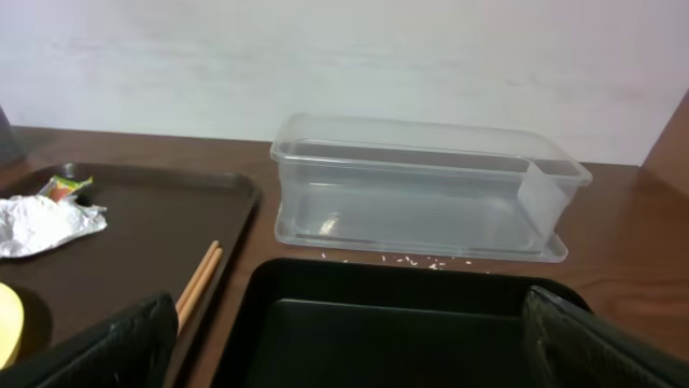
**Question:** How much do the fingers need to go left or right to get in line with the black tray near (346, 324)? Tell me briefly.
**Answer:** Looks like 0.003 meters right.

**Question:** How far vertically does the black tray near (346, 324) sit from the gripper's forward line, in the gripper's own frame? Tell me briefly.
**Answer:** Just 0.151 meters down.

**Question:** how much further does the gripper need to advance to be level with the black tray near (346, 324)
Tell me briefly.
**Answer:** Roughly 0.149 meters ahead of the tips.

